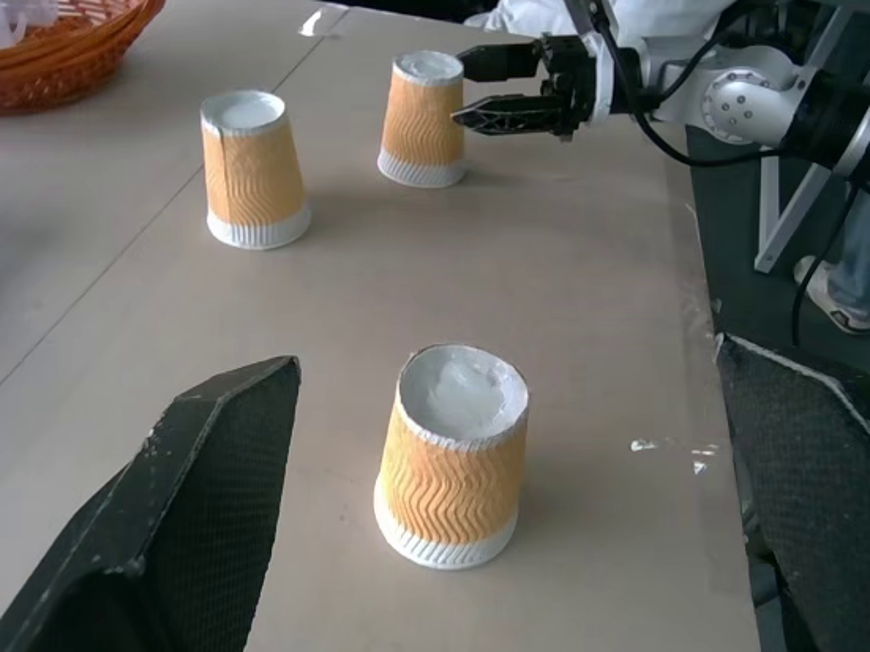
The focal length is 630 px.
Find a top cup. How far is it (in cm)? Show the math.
Location: (422, 138)
Opposite edges: (420, 51), (420, 187)
Apparent size = 187 - 51 = 136 px
Actual size ~ 9.4 cm
Distance from the camera = focal length * actual size / apparent size = 630 * 9.4 / 136 = 43.5 cm
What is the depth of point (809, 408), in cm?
7.6
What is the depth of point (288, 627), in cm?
25.5
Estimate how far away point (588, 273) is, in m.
0.424
